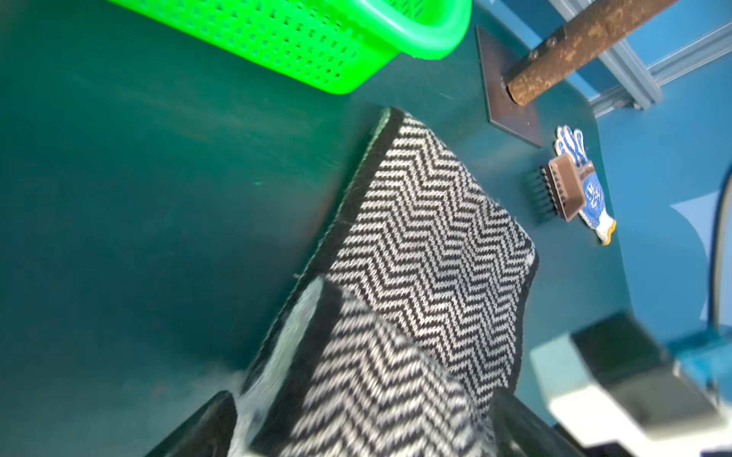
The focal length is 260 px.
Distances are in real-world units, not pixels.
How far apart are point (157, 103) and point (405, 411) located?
19.3cm

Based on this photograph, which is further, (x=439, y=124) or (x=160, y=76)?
(x=439, y=124)

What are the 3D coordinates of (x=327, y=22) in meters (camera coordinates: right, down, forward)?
(-0.020, -0.116, 0.146)

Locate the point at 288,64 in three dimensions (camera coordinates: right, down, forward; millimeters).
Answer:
(-52, -116, 180)

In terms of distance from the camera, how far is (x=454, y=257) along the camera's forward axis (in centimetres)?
23.4

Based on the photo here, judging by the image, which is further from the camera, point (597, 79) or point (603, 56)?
point (597, 79)

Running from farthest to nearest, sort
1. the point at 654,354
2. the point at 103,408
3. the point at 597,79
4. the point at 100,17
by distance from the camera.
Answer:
the point at 597,79 → the point at 100,17 → the point at 103,408 → the point at 654,354

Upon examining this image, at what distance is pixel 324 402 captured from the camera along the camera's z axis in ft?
0.244

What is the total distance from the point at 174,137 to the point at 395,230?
0.509ft

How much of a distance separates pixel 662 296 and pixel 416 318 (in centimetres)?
62.0

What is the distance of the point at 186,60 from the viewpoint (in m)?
0.160

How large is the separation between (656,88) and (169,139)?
0.816m

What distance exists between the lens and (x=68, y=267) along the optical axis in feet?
0.394

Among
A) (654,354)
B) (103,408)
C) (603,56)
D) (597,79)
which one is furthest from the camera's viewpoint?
(597,79)

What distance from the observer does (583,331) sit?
0.118m

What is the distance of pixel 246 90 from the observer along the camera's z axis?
176 millimetres

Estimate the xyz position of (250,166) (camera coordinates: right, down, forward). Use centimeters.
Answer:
(-7.4, -4.6, 17.0)

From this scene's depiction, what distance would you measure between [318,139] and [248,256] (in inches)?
3.87

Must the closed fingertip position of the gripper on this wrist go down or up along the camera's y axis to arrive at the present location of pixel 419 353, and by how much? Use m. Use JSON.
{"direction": "down", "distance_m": 0.026}

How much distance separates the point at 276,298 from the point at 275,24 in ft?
0.504

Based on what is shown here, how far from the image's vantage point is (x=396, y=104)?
0.251 meters

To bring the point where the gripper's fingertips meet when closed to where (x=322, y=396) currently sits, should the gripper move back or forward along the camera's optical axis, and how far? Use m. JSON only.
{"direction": "back", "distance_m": 0.019}

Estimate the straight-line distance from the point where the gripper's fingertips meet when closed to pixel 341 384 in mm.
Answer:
52

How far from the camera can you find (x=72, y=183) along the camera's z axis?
0.410 ft

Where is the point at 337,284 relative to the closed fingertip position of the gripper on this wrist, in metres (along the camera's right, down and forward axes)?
(-0.017, -0.022, 0.079)

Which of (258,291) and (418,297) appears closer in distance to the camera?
(258,291)

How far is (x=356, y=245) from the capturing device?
186mm
